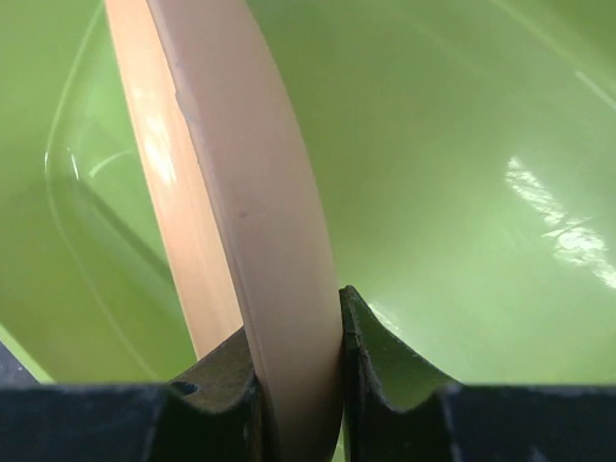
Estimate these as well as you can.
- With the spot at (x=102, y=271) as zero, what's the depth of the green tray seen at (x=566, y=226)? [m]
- Looks like -0.067 m.
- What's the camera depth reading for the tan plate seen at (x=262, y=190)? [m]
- It's about 0.080 m away.
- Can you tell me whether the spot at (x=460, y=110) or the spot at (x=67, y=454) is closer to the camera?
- The nearer one is the spot at (x=67, y=454).
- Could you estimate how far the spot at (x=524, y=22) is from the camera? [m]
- Maybe 0.196 m.
